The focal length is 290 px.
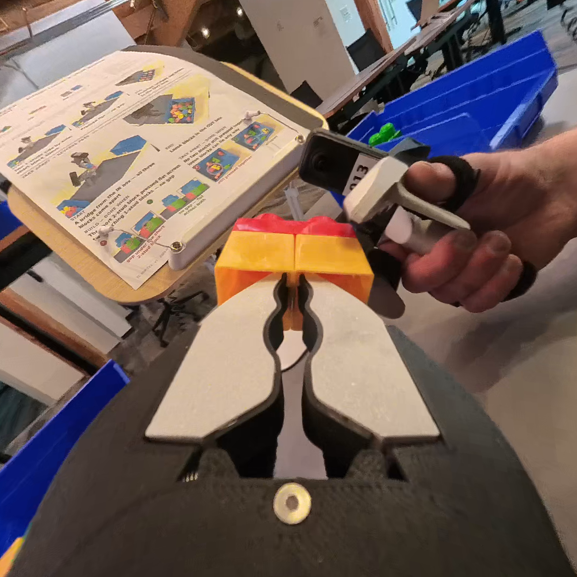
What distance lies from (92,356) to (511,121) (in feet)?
9.131

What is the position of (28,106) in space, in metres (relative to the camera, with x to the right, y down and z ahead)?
(-0.380, -0.265, 0.451)

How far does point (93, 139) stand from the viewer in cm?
36.7

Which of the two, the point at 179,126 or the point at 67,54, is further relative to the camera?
the point at 67,54

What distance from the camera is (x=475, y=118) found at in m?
0.477

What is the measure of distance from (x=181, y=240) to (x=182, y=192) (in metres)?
0.078

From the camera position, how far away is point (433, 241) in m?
0.191

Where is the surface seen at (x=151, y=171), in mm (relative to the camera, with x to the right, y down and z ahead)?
(-155, -132, 343)

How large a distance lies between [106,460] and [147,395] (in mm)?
16

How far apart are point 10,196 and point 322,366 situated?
1.387 ft

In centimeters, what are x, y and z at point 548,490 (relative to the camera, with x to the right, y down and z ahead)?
(13.8, 10.8, 14.9)

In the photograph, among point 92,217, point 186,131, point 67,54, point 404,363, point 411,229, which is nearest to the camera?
point 404,363

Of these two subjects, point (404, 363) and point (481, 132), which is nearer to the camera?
point (404, 363)

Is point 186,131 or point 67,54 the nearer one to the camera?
point 186,131

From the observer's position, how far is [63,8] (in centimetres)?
348.4

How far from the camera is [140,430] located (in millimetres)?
64

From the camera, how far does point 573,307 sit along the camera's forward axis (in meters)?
0.208

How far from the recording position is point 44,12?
3.360 m

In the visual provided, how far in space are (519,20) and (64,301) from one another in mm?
6326

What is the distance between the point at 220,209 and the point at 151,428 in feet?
0.856

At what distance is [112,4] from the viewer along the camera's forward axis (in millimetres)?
3761

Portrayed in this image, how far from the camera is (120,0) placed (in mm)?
3791

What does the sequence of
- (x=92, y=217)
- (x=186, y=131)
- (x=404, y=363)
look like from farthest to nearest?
(x=186, y=131)
(x=92, y=217)
(x=404, y=363)
